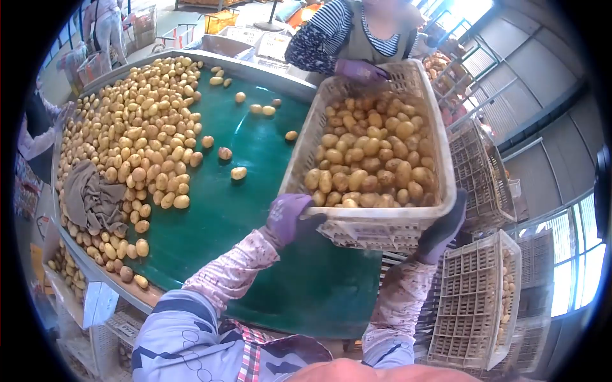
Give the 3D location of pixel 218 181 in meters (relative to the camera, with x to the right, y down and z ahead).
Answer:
(-0.299, -0.041, 0.571)

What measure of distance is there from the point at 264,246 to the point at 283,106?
23.34 inches

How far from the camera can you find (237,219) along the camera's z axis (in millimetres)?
549

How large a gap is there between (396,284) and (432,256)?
0.101 metres

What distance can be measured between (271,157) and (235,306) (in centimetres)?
49.5

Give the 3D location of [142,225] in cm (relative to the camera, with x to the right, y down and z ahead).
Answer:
(-49.3, 8.9, 40.3)

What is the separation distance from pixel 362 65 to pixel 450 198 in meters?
0.549

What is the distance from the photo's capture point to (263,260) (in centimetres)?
35.0

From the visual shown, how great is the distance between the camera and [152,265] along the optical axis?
39.2 cm

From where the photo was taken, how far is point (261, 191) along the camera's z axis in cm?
61.6

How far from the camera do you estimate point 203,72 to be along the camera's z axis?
0.681 meters

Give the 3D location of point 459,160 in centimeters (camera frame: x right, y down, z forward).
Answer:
(74.1, -17.1, 76.8)

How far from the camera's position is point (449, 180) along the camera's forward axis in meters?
0.260

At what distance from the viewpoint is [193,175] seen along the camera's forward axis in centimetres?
54.5

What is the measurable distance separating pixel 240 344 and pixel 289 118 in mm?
731

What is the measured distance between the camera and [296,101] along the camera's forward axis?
73.7cm

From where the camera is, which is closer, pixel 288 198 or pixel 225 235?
pixel 288 198

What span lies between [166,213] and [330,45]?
0.750 meters

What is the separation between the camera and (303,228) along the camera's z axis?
560 mm
